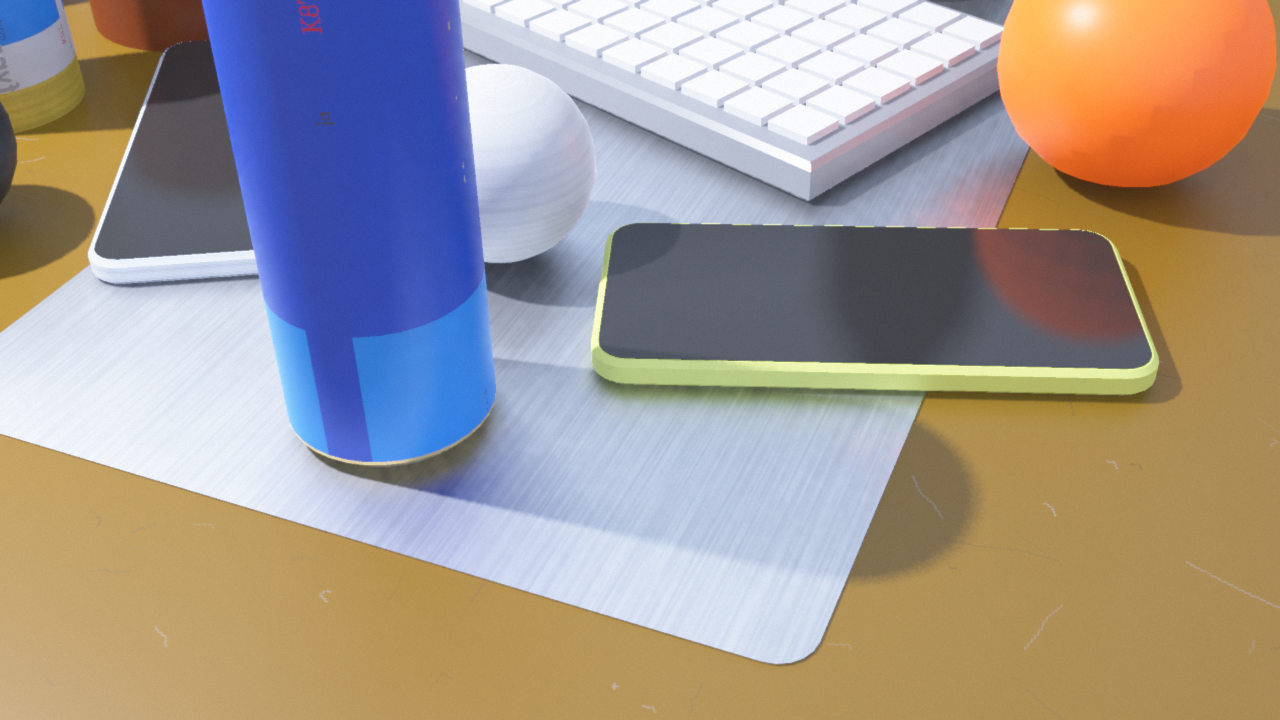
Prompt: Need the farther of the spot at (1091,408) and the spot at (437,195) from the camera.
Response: spot at (1091,408)

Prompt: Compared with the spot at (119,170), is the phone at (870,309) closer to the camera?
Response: yes

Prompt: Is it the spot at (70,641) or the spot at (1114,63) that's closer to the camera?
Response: spot at (70,641)

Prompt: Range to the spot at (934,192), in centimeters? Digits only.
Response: 45.9

